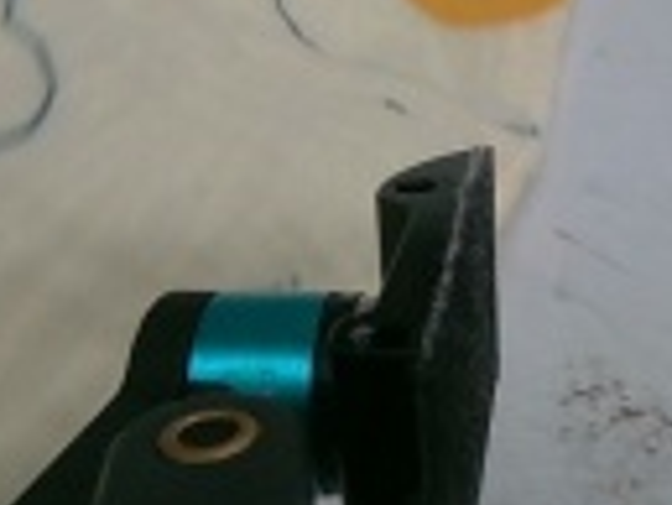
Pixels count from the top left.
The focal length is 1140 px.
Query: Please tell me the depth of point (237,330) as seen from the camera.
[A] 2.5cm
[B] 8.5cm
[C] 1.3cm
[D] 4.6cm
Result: B
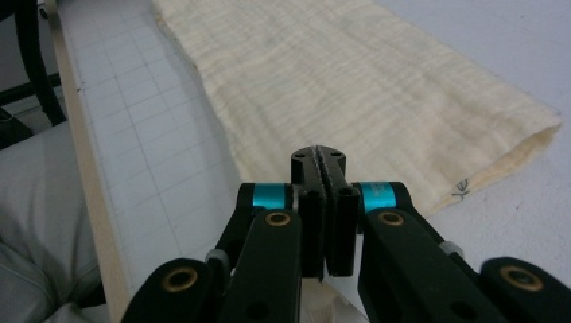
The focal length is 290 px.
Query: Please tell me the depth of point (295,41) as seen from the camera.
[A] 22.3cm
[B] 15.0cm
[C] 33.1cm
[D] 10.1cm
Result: A
